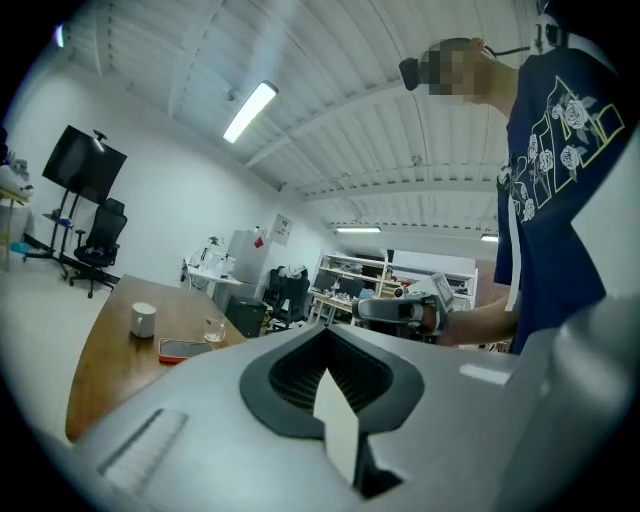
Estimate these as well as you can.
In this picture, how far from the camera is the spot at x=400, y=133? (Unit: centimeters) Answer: 139.3 centimeters
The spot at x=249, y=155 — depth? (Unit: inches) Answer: 98.7 inches
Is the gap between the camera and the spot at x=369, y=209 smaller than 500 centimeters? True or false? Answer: true
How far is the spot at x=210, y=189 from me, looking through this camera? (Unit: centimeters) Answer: 212.5 centimeters
